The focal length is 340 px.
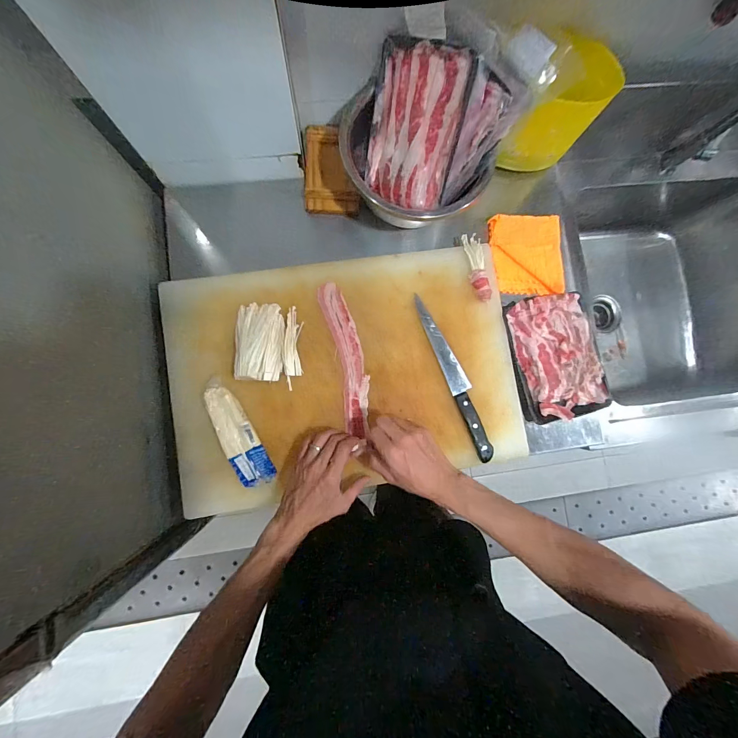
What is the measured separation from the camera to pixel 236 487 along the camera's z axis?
570mm

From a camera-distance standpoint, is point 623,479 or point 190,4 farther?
point 623,479

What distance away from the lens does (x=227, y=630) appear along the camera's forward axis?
39.5 centimetres

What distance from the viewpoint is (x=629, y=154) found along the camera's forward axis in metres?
0.750

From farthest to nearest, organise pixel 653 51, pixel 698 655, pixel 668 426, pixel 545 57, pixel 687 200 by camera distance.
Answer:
pixel 668 426
pixel 687 200
pixel 653 51
pixel 545 57
pixel 698 655

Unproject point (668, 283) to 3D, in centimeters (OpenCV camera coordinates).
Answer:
(86.5, -24.6, 99.0)

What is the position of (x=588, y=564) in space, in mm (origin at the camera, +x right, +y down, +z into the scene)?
(231, 206, 360)

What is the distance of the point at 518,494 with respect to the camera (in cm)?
134.8

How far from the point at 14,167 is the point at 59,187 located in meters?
0.055

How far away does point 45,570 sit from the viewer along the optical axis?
1.167 feet

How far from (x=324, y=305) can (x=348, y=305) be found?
0.041 m

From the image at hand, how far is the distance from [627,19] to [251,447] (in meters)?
0.931

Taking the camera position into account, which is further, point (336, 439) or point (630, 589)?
point (336, 439)

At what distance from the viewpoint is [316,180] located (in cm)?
62.9

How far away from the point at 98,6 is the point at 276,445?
0.575 metres

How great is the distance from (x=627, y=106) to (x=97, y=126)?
0.915 m

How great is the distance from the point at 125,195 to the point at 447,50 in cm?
52.1

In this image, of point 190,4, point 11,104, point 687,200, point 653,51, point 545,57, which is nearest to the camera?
point 11,104

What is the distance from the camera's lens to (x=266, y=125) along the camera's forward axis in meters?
0.559

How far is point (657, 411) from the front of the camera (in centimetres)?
78.4

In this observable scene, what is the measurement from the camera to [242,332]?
1.831ft

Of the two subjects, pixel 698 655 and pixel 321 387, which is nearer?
pixel 698 655

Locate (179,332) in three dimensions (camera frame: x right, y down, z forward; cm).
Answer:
(-31.3, -6.1, 56.6)
